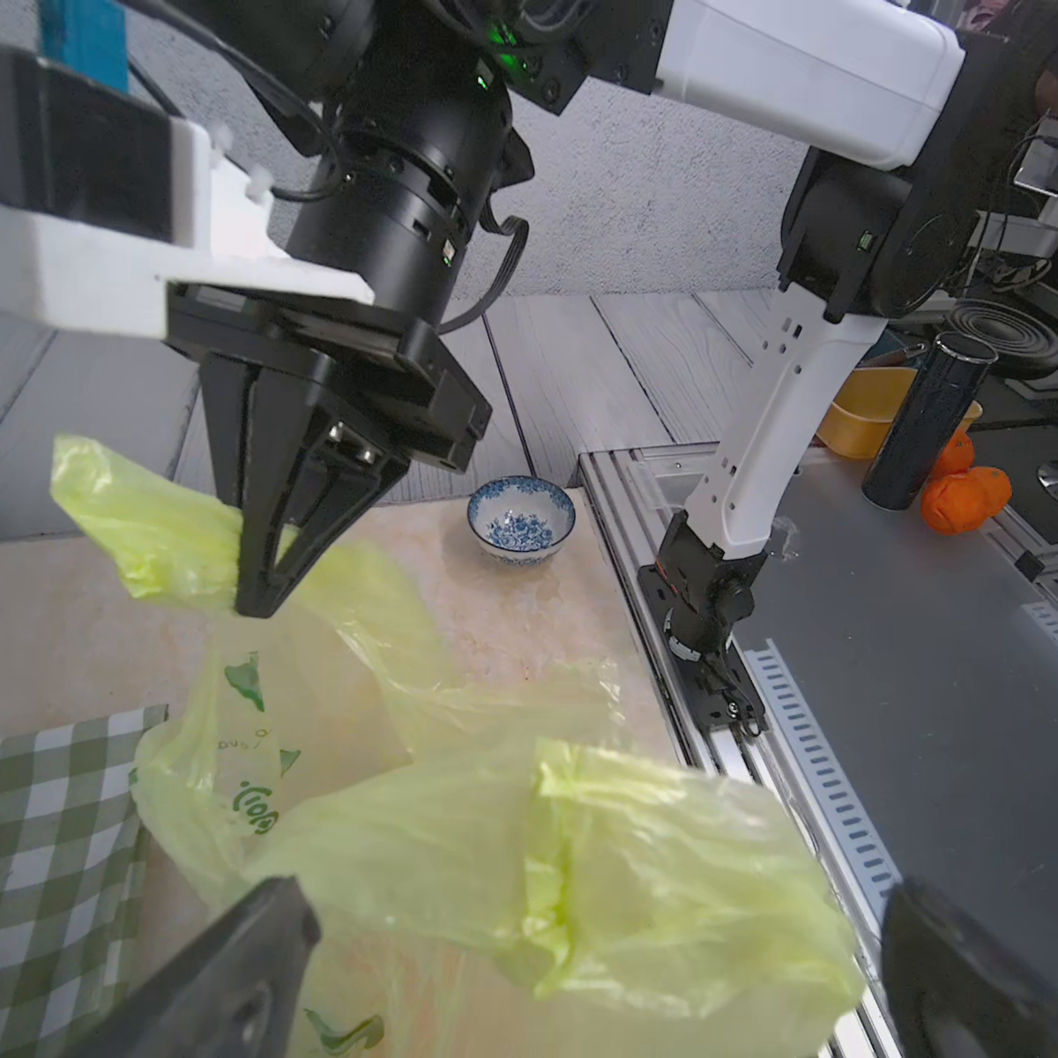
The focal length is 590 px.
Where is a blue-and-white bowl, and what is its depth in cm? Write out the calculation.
Location: (522, 516)
Endpoints: (467, 520), (575, 520)
Size in the image = 575 - 467 = 108 px
Physical size: about 11.9 cm
Distance = focal length * physical size / size in the image = 590 * 11.9 / 108 = 65.0 cm
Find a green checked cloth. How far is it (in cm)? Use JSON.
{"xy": [4, 828], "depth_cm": 42.5}
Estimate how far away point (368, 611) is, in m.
0.258
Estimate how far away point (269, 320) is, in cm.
18.8
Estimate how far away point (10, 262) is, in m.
0.118
